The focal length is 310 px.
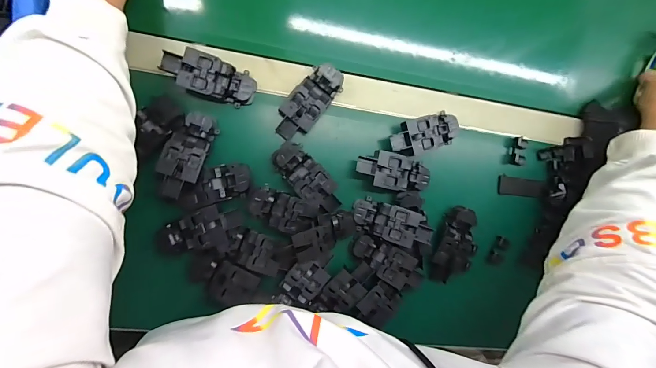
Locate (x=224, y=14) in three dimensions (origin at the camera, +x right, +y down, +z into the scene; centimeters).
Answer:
(-14.2, -23.2, 42.1)

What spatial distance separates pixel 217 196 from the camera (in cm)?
35.1

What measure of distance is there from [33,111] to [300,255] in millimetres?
262

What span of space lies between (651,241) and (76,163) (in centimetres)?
49.8

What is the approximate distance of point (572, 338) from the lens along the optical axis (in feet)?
0.870

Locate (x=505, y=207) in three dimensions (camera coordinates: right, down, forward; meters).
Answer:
(0.246, 0.033, 0.426)

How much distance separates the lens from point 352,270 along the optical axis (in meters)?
0.375

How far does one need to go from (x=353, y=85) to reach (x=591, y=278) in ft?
1.044

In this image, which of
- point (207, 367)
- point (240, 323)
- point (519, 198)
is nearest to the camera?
point (207, 367)

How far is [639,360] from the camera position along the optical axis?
0.238 meters

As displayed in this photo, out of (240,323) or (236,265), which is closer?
(240,323)

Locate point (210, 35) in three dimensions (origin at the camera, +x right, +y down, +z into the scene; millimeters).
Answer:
(-163, -206, 428)

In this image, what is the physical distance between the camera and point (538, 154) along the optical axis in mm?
429

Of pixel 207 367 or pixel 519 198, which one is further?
pixel 519 198

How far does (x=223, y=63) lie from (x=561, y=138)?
46.3cm

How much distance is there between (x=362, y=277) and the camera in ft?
1.242

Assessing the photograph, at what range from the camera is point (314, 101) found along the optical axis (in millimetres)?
361

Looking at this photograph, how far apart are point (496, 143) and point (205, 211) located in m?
0.391

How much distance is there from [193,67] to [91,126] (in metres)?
0.137

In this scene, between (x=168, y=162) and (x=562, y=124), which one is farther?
(x=562, y=124)

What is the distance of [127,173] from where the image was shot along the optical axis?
0.879 feet

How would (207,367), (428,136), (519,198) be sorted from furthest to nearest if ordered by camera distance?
(519,198), (428,136), (207,367)

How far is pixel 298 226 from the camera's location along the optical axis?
0.371 m
